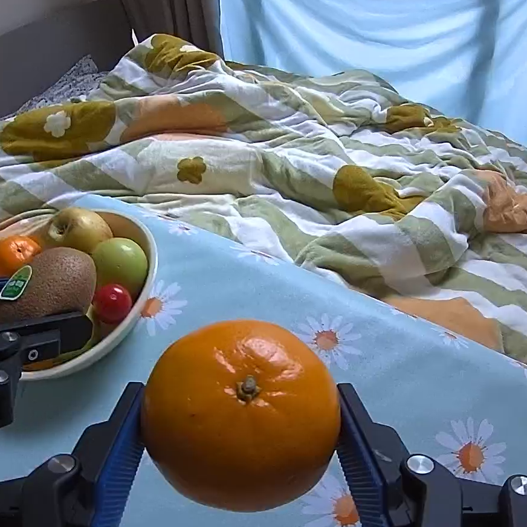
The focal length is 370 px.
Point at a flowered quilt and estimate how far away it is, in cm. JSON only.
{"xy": [395, 200], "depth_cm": 62.4}
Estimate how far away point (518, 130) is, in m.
0.970
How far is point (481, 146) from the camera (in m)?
0.770
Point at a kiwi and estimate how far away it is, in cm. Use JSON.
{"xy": [63, 274], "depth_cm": 16.1}
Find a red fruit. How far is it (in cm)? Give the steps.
Position in the image: (110, 301)
Opposite edges: (103, 286), (121, 321)
Size in pixels = √((121 - 103)² + (321 - 286)²) = 39 px
Physical size ≈ 2.9 cm
Depth = focal length · physical size / size in pixels = 370 · 2.9 / 39 = 27.5 cm
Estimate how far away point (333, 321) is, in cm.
29.5
